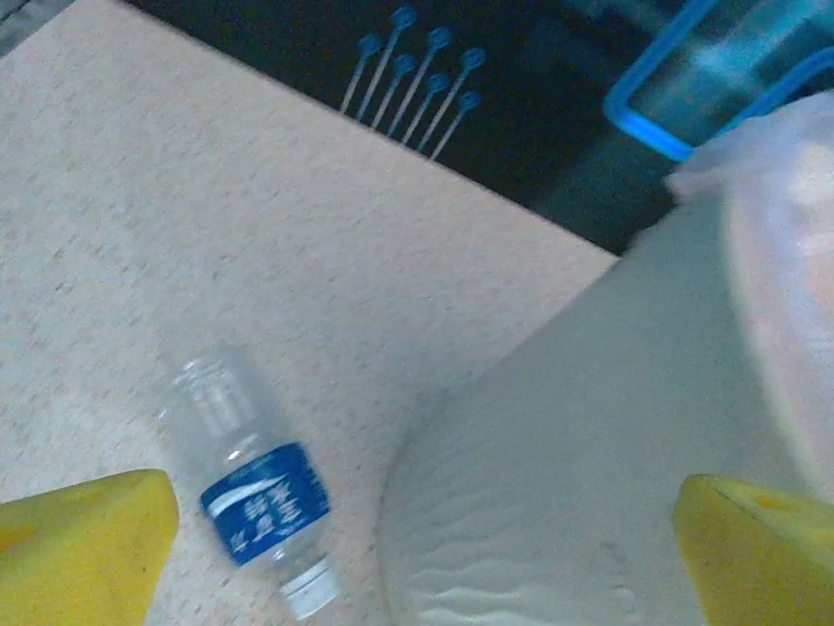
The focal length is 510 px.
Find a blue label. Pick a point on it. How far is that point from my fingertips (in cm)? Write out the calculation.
Where the fingertips would meet: pixel (423, 498), depth ≈ 9.3 cm
Blue label: pixel (274, 496), depth ≈ 28.0 cm
Forward = object depth − fingertip depth = 28.0 − 9.3 = 18.7 cm
Right of the fingertips ≈ -8.0 cm
Down from the fingertips ≈ 6.8 cm
Straight-line distance = √(forward² + right² + down²) = √(18.7² + (-8.0)² + 6.8²) = 21.4 cm
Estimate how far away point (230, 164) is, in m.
0.450
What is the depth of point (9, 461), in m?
0.286
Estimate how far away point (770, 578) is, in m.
0.070
